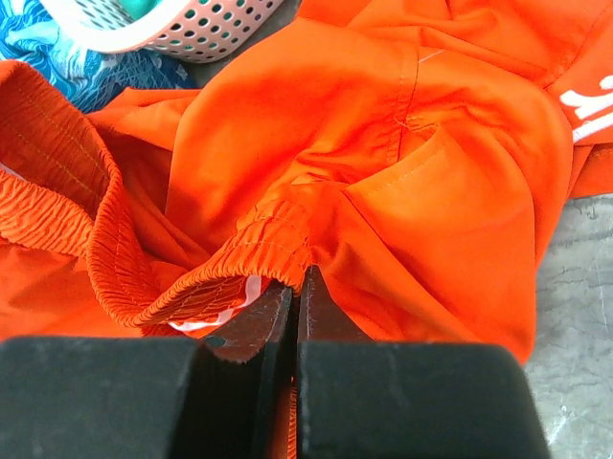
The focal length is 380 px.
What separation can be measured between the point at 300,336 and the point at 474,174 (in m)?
0.136

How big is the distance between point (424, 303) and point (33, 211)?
18.8cm

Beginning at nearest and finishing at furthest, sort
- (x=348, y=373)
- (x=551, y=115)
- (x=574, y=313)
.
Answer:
(x=348, y=373), (x=551, y=115), (x=574, y=313)

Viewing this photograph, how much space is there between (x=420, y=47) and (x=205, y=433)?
19.2cm

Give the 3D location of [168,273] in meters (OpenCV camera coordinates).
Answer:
(-0.080, 0.025, 0.205)

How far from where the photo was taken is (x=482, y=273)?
0.182m

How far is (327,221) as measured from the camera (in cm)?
18.7

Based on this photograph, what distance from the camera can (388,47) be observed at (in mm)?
178

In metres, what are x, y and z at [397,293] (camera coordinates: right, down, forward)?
(0.040, 0.032, 0.181)

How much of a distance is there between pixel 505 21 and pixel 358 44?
0.087 m

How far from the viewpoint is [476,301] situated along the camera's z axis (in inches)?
7.29

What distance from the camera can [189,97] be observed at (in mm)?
217

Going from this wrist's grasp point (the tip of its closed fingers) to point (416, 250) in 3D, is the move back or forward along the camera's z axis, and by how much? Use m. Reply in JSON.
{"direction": "forward", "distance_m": 0.037}

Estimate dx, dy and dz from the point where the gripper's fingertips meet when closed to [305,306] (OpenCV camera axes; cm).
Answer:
(0.3, 0.2, -5.1)

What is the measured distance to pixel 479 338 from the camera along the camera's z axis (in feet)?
0.605

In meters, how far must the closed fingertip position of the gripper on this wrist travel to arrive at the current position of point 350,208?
0.055

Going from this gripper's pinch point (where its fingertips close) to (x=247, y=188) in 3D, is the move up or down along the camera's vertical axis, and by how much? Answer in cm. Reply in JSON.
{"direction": "up", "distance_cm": 4.1}

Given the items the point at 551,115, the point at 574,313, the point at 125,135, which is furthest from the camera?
the point at 125,135

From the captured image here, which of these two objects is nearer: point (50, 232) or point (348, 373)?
point (348, 373)

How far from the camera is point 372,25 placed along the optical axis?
21.3cm

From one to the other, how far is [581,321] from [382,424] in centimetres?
21.5

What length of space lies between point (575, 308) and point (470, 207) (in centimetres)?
8.2

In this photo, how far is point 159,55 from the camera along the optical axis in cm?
25.2

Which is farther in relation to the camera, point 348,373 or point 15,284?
point 15,284

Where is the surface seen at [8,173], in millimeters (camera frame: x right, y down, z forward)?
(-136, -24, 165)

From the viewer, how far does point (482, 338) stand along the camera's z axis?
187 mm
